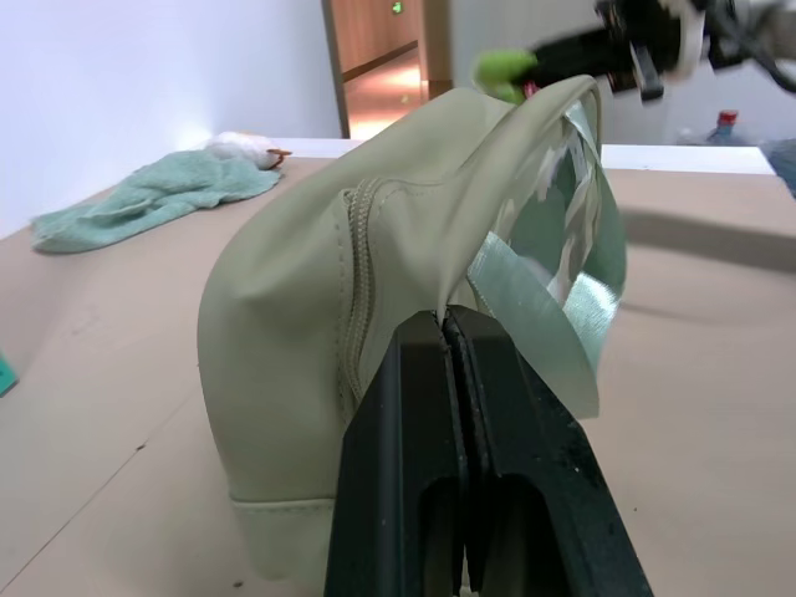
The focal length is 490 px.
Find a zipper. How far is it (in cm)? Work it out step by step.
Position in the image: (357, 199)
Endpoints: (352, 392), (362, 182)
Size in pixels = √((362 - 352)² + (392 - 182)²) = 210 px
Actual size ≈ 5.2 cm
Distance from the camera = focal length × actual size / size in pixels = 490 × 5.2 / 210 = 12.1 cm
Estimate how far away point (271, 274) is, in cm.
11.8
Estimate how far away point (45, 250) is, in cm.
49.2
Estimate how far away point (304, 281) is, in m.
0.116
